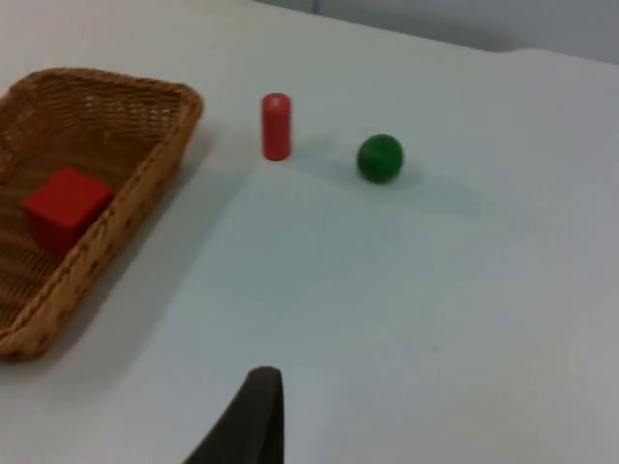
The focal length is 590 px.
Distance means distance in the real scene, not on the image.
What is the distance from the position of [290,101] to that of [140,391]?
29.1 centimetres

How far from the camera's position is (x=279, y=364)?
0.429 metres

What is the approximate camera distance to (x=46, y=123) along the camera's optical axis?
587 millimetres

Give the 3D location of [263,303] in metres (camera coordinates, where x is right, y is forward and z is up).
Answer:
(-0.036, 0.466, -0.043)

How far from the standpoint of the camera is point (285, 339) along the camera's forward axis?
44.3 cm

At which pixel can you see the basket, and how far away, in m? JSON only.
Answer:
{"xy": [105, 83], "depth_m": 0.567}

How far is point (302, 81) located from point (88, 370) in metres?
0.403

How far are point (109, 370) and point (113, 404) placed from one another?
0.091ft

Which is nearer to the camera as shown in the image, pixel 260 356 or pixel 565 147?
pixel 260 356

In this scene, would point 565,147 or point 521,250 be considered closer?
point 521,250

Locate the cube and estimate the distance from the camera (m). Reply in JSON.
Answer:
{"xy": [67, 206], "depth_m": 0.448}

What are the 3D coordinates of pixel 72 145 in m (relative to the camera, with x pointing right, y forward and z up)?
(-0.231, 0.581, 0.101)

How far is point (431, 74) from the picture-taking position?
0.685 m

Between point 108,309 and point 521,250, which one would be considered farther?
point 521,250

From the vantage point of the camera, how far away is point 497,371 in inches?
16.83

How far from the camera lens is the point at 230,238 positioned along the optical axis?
0.512 meters

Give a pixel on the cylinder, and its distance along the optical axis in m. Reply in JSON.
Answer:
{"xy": [276, 126], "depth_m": 0.549}

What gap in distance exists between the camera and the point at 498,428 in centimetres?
39.9

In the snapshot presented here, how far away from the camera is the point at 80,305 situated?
463 millimetres

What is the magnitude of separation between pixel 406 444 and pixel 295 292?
5.74 inches
